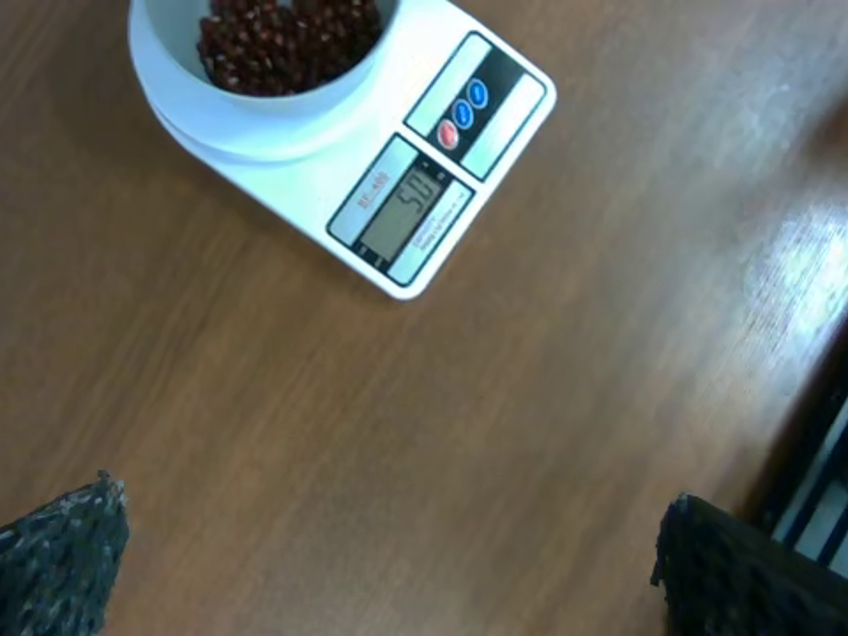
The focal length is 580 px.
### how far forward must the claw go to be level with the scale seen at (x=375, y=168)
247 mm

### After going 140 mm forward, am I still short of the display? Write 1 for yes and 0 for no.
1

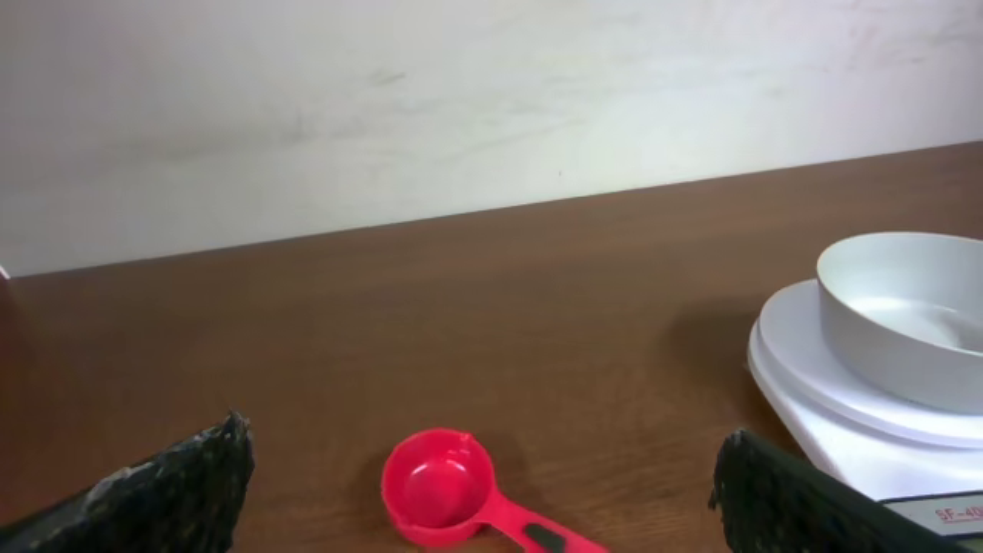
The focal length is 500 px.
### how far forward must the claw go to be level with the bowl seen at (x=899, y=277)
210 mm

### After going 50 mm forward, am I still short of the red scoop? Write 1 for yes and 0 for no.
1

